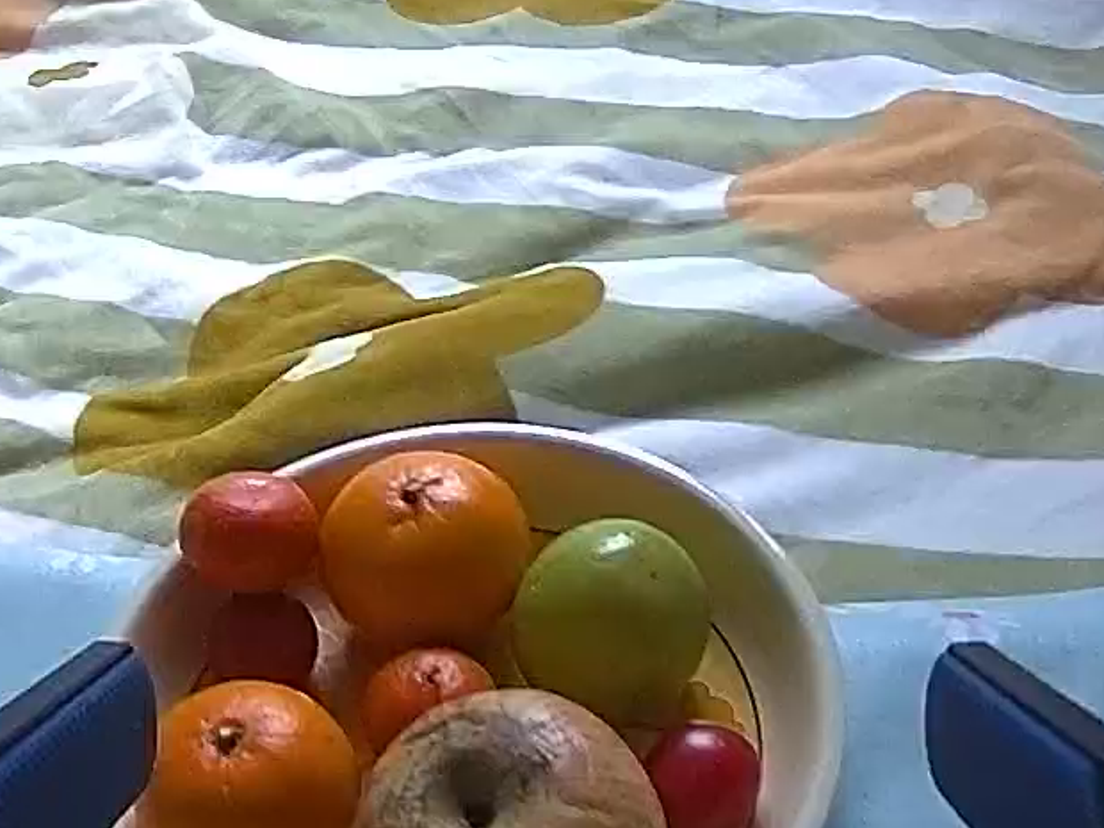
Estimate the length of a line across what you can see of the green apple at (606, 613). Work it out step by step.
Real size ≈ 5.0 cm
Endpoints: (524, 580), (703, 652)
Size in pixels = √((703 − 524)² + (652 − 580)²) = 193 px
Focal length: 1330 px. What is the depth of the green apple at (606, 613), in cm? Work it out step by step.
Depth = focal length × real size ÷ size in pixels = 1330 × 5.0 ÷ 193 = 34.5 cm
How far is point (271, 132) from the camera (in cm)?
97.4
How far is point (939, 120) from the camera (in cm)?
91.1
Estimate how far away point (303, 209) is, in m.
0.904
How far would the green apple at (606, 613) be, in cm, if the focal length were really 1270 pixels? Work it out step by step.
Depth = focal length × real size ÷ size in pixels = 1270 × 5.0 ÷ 193 = 32.9 cm
